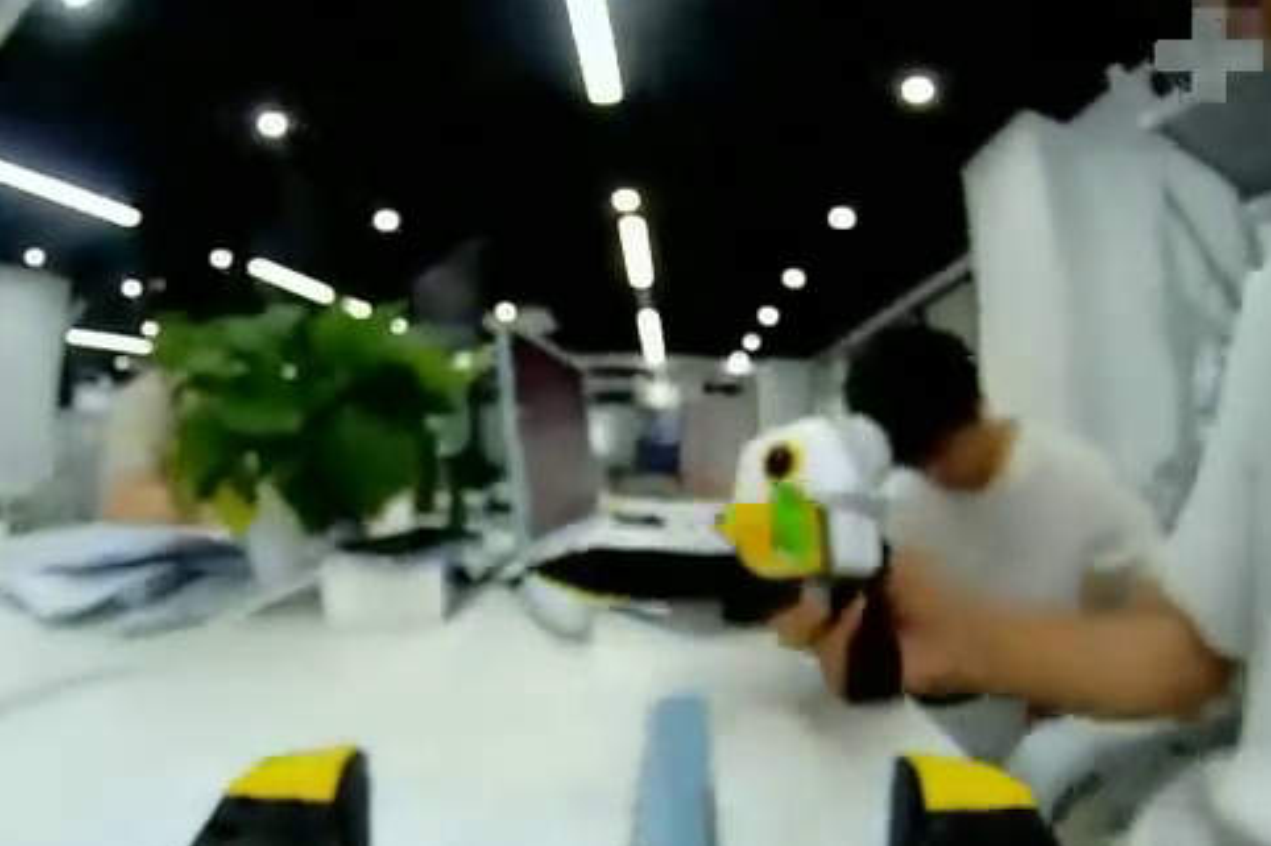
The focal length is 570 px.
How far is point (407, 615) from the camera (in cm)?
41.5
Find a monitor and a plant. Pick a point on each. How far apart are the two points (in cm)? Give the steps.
Monitor: at (555, 470), depth ≈ 59.8 cm
Plant: at (315, 404), depth ≈ 38.6 cm
Gap across the image ≈ 16.9 cm
Depth gap = 59.8 − 38.6 = 21.2 cm
Straight-line distance = √(gap across the image² + depth gap²) = √(16.9² + 21.2²) = 27.1 cm
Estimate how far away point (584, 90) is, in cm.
229.0
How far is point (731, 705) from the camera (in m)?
0.303
